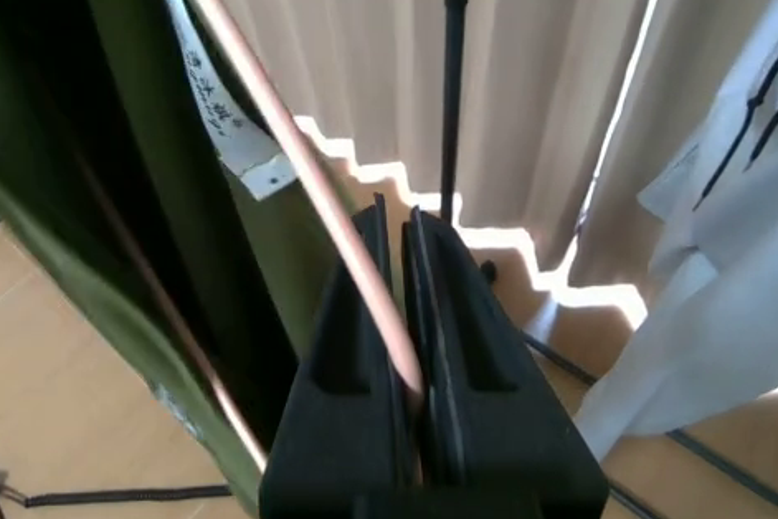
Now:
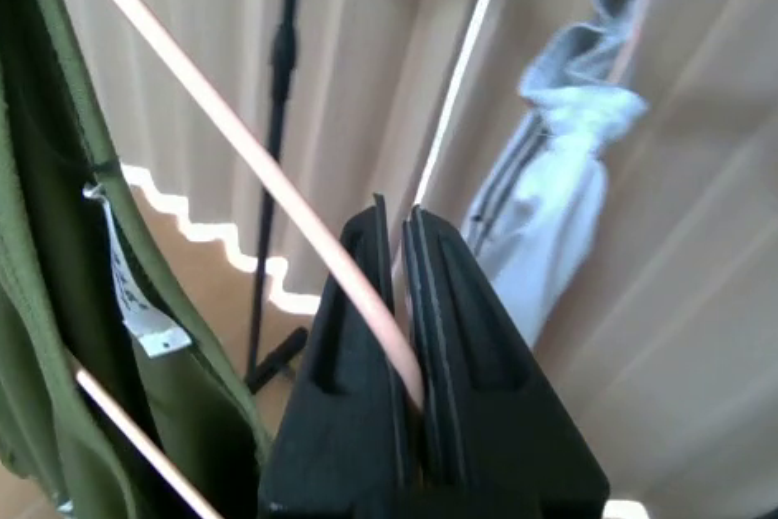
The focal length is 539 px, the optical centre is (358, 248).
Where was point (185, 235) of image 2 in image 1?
[357, 177]
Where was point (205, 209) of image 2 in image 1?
[371, 150]
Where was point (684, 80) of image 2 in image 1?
out of view
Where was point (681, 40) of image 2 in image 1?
out of view
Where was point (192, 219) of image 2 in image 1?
[359, 161]
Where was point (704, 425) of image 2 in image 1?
out of view
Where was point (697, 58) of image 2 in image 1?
out of view
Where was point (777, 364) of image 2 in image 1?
out of view
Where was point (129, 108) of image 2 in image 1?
[286, 58]
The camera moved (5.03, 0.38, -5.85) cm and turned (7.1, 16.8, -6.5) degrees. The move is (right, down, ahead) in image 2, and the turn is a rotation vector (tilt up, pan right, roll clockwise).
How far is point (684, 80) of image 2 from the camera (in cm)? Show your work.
Same point in image 1: out of view, so can't triangulate
Depth ≈ 57.0 cm
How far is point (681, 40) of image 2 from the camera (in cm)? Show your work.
Same point in image 1: out of view, so can't triangulate
Depth ≈ 54.9 cm
